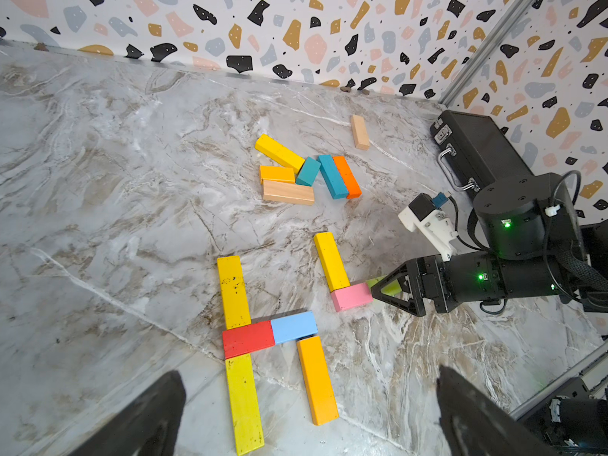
Along the gripper's pointing direction, how far is the fingertip plane from the yellow block near [322, 402] (cm)?
12.7 cm.

Along the gripper's pointing direction, how far is the fingertip plane from the pink block near [353, 296] (cm)?
24.1 cm.

Along the gripper's pointing direction, how far is the fingertip plane from the short light-blue block near [295, 326] (cm)?
18.6 cm.

left/right + up/down from the gripper's centerline to the yellow block near [322, 402]
Give it in cm.
1.6 cm right; 21.5 cm down.

I need to line up with the pink block near [353, 296]. How far sideways (cm)?
6.6 cm right.

Whether the short light-blue block near [295, 326] is to the gripper's right.
No.

